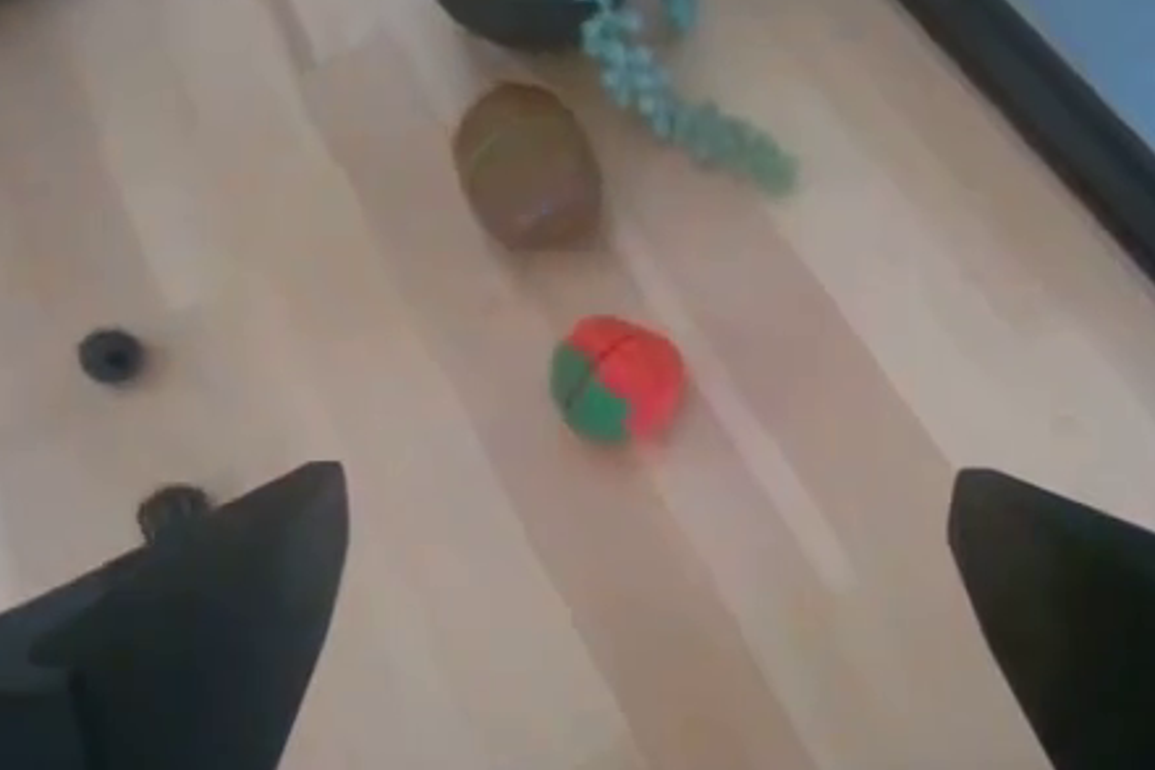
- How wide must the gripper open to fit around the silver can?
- not found
- open gripper how much for the strawberry?
- approximately 1.9 inches
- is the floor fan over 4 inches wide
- no floor fan in view
